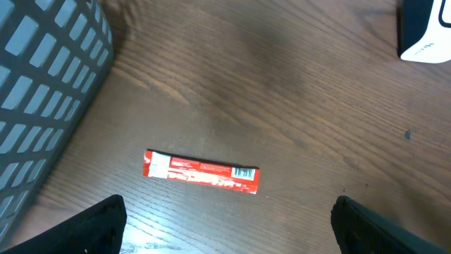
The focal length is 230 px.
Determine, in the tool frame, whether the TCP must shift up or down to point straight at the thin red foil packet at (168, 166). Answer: down
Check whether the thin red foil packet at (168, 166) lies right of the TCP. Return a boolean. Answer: false
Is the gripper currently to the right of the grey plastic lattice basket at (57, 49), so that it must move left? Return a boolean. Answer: true
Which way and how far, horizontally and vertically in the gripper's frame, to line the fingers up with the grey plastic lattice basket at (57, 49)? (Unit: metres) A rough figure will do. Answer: 0.15m left, 0.05m up
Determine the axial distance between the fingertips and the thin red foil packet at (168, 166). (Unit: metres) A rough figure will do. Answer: 0.19m
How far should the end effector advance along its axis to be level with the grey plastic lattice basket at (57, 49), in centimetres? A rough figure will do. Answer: 13cm
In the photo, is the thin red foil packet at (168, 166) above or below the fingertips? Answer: above
